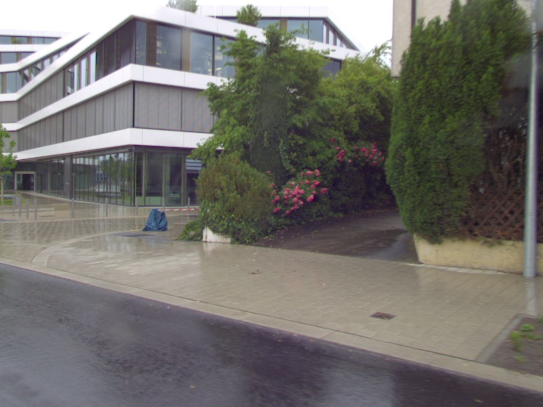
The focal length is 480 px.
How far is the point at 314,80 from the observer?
14.4 metres

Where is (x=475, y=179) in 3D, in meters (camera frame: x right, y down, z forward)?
(3.15, -0.37, 7.75)

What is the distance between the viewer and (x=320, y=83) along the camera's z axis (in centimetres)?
1448

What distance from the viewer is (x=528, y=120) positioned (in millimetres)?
8238

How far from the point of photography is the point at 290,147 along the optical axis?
13.3 meters

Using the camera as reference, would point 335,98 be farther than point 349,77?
No

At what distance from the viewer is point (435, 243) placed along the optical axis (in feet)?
27.6

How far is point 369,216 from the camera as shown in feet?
50.1

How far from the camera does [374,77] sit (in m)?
17.4

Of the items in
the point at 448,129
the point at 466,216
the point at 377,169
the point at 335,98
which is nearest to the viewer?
the point at 448,129

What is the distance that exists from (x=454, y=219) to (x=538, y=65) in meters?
2.50

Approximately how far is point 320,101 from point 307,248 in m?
4.99

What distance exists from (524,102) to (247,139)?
7299mm

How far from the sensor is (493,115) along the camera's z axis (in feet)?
23.8

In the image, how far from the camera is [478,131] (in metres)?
7.36

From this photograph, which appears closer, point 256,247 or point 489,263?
point 489,263

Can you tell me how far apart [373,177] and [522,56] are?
980 centimetres

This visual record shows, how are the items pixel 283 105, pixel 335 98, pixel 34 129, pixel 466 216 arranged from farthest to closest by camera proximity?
pixel 34 129
pixel 335 98
pixel 283 105
pixel 466 216

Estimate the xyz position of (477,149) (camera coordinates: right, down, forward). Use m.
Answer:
(3.01, -0.77, 7.32)

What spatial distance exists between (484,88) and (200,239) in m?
7.26

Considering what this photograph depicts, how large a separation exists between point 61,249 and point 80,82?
35369mm

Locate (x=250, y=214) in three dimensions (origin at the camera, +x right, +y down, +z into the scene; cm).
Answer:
(-50, 24, 1104)

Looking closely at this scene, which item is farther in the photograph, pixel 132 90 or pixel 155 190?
pixel 155 190
